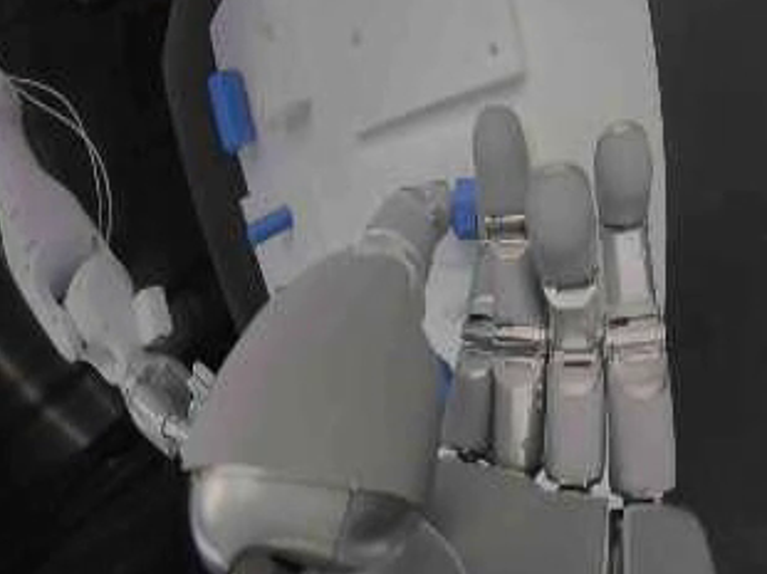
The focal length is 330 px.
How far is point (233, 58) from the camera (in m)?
0.275
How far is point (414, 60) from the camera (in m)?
0.148
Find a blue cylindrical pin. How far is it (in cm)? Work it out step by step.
Position in the image: (228, 97)
Endpoints: (224, 73), (239, 148)
Size in pixels = sqrt((239 - 224)^2 + (148 - 73)^2) = 76 px
True size: about 6.1 cm
Depth = focal length * true size / size in pixels = 330 * 6.1 / 76 = 26.5 cm
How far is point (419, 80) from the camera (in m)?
0.150
